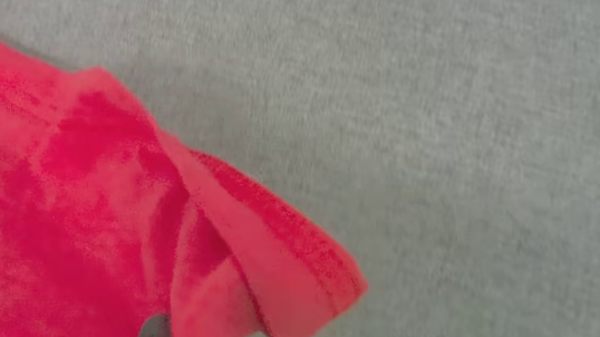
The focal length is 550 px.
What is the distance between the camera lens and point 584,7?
0.733 feet

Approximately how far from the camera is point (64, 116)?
159 mm

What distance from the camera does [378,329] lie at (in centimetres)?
16.8

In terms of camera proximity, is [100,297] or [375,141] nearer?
[100,297]

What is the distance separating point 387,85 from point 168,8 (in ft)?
0.253

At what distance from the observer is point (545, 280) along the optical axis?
18.2 cm

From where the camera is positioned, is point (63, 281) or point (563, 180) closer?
point (63, 281)

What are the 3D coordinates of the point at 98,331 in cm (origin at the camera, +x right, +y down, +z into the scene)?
(-5.5, 4.5, 14.3)

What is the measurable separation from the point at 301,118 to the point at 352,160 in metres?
0.021

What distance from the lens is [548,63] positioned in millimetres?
210

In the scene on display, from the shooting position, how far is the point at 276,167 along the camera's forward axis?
0.177 metres

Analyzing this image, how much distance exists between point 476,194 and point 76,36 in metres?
0.139

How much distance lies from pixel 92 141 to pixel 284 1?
3.32 inches

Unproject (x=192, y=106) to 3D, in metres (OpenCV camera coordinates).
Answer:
(-0.035, -0.020, 0.179)

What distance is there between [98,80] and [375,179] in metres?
0.090

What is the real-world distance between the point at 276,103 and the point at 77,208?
0.237 ft

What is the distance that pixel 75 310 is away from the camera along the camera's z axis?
144 mm

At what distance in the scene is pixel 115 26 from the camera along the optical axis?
185mm

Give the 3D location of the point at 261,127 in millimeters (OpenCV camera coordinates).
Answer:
(-13, -13, 181)

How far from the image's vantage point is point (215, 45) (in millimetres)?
188
